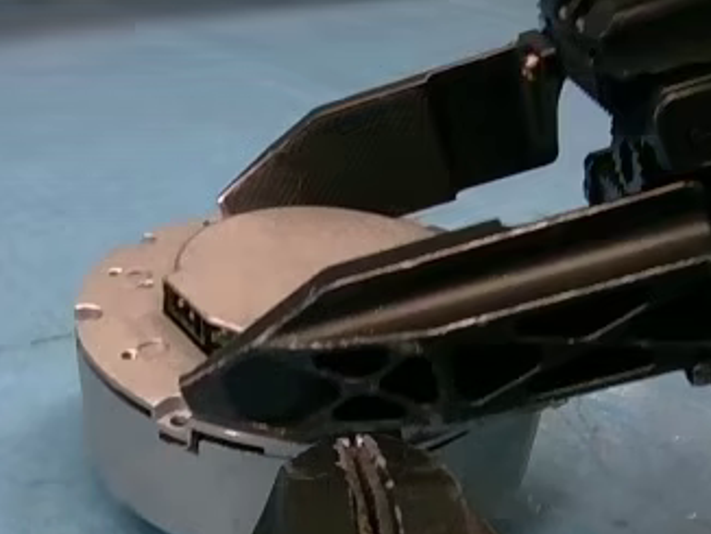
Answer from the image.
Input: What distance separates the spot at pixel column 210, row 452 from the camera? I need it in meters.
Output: 0.133 m.
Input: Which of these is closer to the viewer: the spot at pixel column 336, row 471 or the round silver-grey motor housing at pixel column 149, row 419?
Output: The spot at pixel column 336, row 471.
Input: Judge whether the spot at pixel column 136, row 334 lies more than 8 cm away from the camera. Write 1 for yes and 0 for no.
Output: 1
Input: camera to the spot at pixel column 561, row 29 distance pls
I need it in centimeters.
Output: 15.3 cm.
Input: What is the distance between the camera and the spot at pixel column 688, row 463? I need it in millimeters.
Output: 211 mm.
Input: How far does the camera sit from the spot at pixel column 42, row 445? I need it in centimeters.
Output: 18.8 cm.
